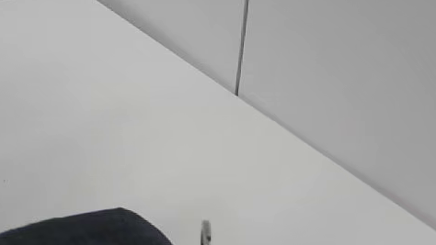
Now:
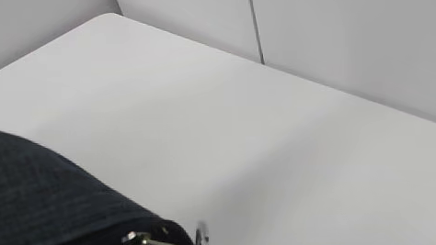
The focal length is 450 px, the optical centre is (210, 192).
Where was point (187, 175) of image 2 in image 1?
[163, 197]
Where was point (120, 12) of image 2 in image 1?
out of view
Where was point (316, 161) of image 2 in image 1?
[285, 208]
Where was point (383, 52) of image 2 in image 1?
[354, 125]
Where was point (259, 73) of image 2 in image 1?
[232, 103]
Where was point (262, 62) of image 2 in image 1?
[236, 93]
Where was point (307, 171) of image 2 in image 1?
[277, 217]
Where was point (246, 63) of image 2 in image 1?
[219, 91]
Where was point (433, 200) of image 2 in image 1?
out of view
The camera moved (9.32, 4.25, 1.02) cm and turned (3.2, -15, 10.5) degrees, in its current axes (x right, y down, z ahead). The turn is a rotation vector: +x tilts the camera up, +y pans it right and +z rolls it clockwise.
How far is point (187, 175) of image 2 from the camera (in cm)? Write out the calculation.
Match in image 1: (163, 197)
Lens distortion: small
With the camera's turn undone = (163, 197) rotated by (-3.2, 15, -10.5) degrees = (285, 220)
Parallax in x = 285 - 187 = 98 px
Pixels from centre = 285 - 210 = 75 px
Depth = (focal length * move right - pixels from centre * move ahead) / parallax = (450 * 9.32 - 75 * 1.02) / 98 = (4194 - 76.5) / 98 = 4117.5 / 98 = 42.0 cm
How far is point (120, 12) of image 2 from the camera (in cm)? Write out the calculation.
Match in image 1: out of view, so can't triangulate
Depth ~ 83.3 cm
